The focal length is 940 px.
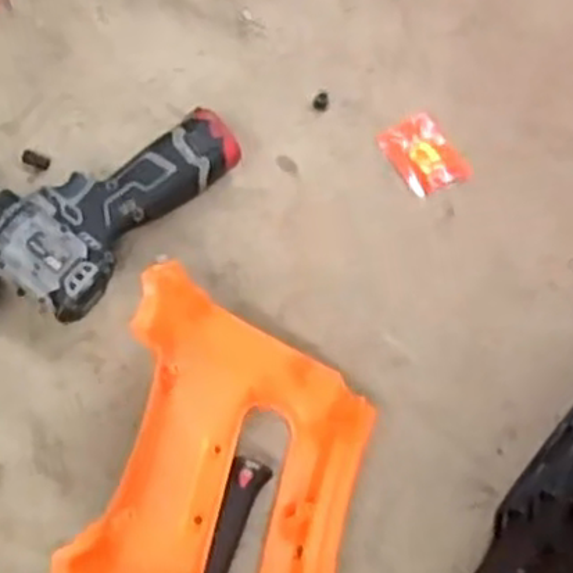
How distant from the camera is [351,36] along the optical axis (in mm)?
825

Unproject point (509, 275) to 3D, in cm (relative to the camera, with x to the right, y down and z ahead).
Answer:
(17.3, -0.8, 74.7)

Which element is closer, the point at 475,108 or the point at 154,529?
the point at 154,529

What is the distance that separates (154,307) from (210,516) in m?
0.145

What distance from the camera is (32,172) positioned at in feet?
2.434

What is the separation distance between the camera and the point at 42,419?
0.672 metres

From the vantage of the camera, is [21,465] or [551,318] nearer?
[21,465]

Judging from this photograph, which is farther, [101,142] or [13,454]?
[101,142]

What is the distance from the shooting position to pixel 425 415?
68.6cm

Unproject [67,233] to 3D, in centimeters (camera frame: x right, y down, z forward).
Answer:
(-15.7, -3.8, 67.2)

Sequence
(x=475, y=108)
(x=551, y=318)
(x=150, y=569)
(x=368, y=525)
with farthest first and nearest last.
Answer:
(x=475, y=108) → (x=551, y=318) → (x=368, y=525) → (x=150, y=569)

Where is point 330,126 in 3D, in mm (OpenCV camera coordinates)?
(36, -130, 789)

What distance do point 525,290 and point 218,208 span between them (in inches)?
9.67

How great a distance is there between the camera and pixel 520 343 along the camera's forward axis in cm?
72.1

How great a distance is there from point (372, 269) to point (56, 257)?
24.3 centimetres

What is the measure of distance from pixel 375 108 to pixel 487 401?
26.4 centimetres

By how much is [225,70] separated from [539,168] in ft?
0.879

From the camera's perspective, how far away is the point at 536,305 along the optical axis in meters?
0.735

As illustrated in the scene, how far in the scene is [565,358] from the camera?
28.21 inches

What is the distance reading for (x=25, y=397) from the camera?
67.7cm

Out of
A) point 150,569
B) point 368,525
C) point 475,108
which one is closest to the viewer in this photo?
point 150,569

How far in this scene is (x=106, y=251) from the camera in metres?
0.681

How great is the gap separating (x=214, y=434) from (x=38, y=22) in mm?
394
